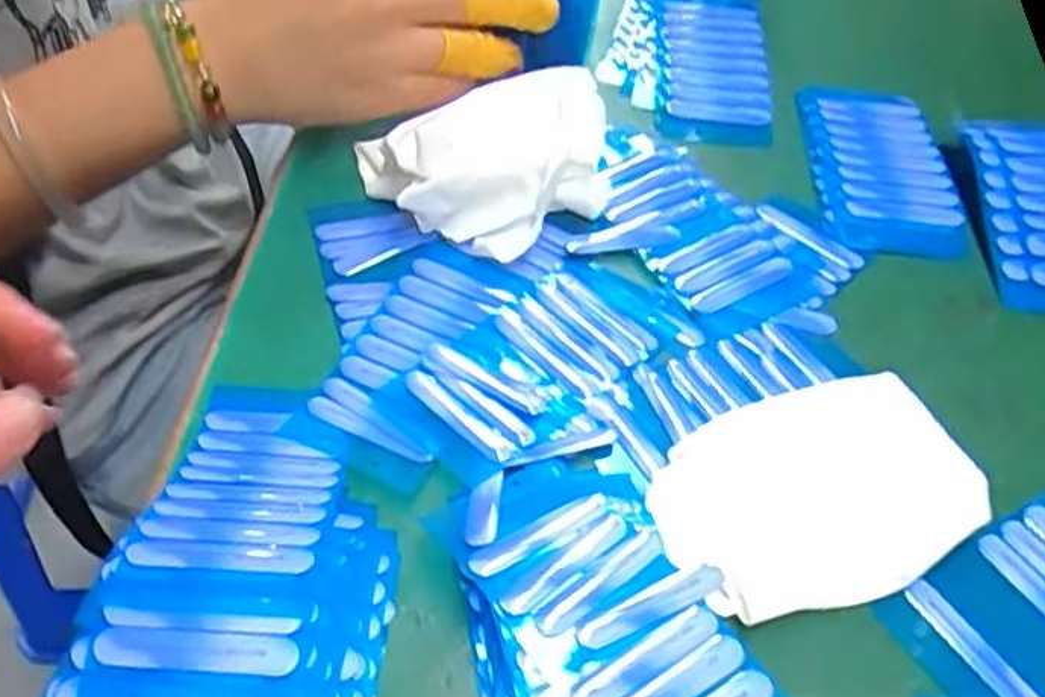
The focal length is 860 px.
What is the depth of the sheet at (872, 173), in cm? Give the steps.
Edge pixels: (797, 94), (966, 251)
Physical size ≈ 11.1 cm
Size in pixels = sqrt((966 - 797)^2 + (251 - 94)^2) = 231 px
Distance = focal length * physical size / size in pixels = 860 * 11.1 / 231 = 41.3 cm
